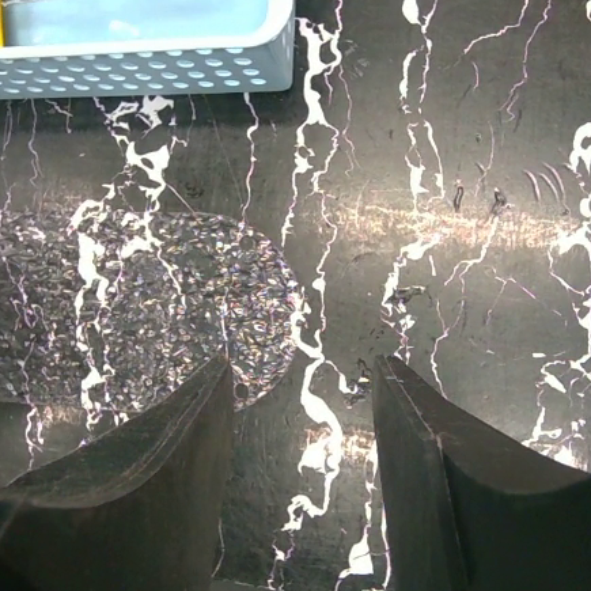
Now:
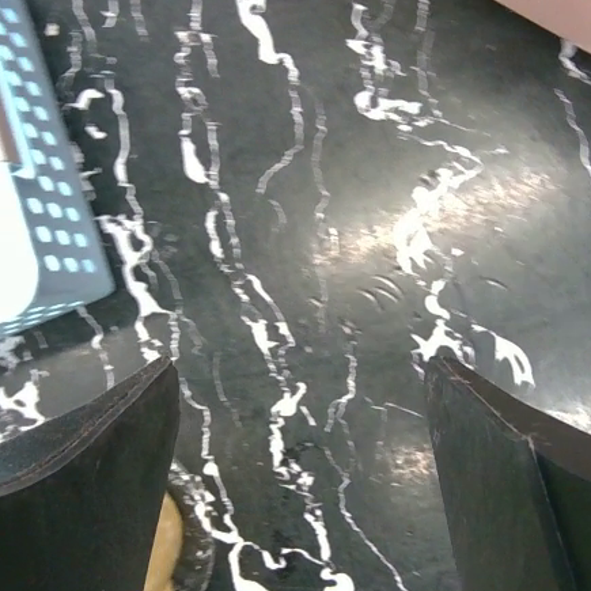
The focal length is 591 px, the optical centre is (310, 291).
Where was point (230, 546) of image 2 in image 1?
[310, 360]
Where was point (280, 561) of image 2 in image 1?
[353, 388]
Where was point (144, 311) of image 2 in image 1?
[310, 120]
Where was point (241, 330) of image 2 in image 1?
[398, 169]
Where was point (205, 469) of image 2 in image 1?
[314, 283]
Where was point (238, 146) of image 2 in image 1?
[459, 3]
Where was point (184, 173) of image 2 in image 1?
[399, 8]
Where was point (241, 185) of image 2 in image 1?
[448, 39]
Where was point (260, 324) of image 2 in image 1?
[419, 169]
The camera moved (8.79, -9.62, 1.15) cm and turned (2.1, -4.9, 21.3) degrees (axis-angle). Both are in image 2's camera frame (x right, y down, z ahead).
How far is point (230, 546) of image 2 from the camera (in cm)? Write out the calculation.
Same point in image 1: (310, 360)
Lens distortion: small
With the camera's turn undone = (310, 360) rotated by (-2.1, 4.9, -21.3) degrees = (389, 368)
Shift in y = 368 - 546 = -178 px
Pixels from centre = 368 - 291 = 77 px
Depth = (focal length * move down - pixels from centre * move ahead) / shift = (591 * (-9.62) - 77 * 1.15) / (-178) = (-5685.42 - 88.55) / (-178) = -5773.97 / (-178) = 32.4 cm
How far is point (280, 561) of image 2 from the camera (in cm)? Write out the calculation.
Same point in image 1: (353, 388)
Lens distortion: small
With the camera's turn undone = (353, 388) rotated by (-2.1, 4.9, -21.3) degrees = (441, 379)
Shift in y = 379 - 561 = -182 px
Pixels from centre = 379 - 291 = 88 px
Depth = (focal length * move down - pixels from centre * move ahead) / shift = (591 * (-9.62) - 88 * 1.15) / (-182) = (-5685.42 - 101.2) / (-182) = -5786.62 / (-182) = 31.8 cm
